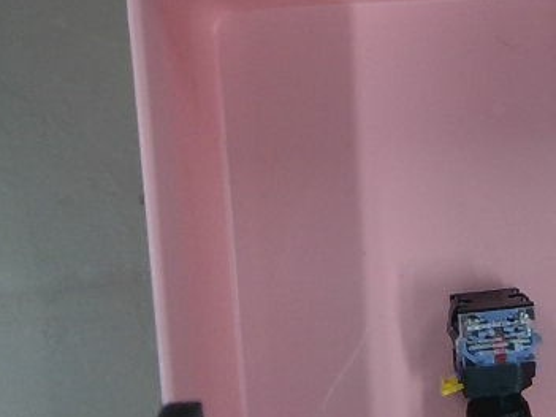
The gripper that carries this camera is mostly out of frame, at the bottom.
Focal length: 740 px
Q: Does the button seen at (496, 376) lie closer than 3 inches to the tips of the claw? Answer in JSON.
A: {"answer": false}
